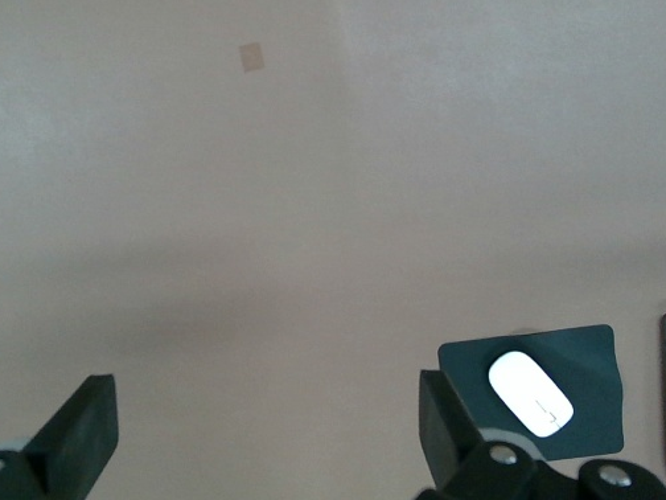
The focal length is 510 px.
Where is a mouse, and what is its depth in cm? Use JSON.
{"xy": [519, 381], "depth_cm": 58.5}
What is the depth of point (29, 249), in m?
0.59
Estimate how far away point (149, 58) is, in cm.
57.3
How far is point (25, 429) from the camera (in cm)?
61.6
